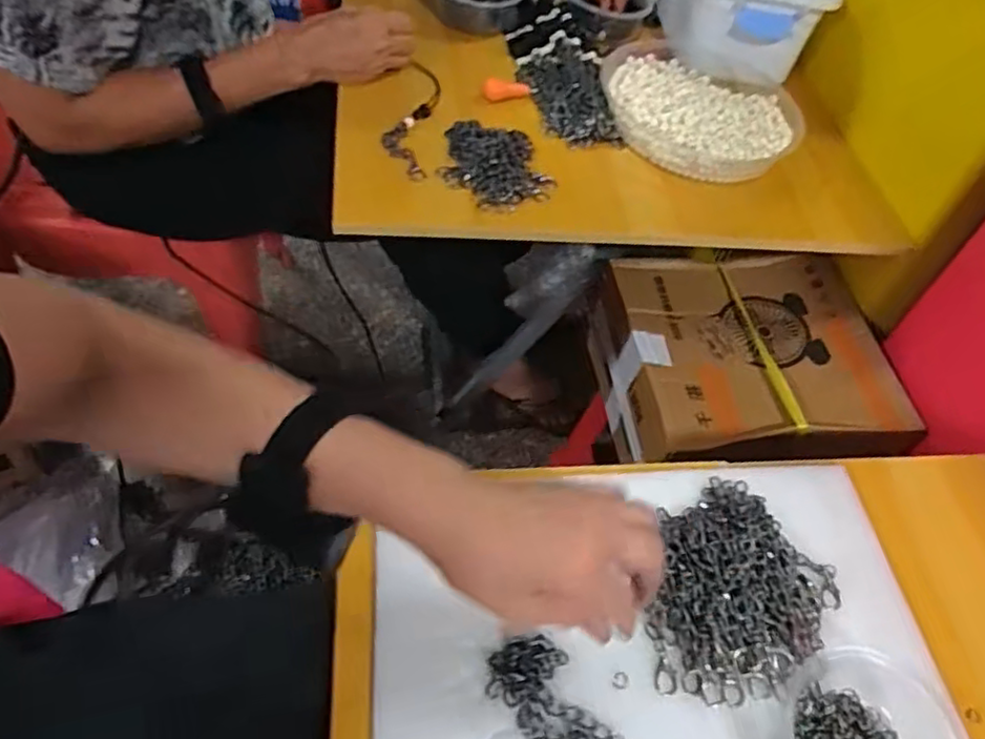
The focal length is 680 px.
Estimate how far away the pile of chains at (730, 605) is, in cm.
47.9
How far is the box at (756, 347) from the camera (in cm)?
82.3
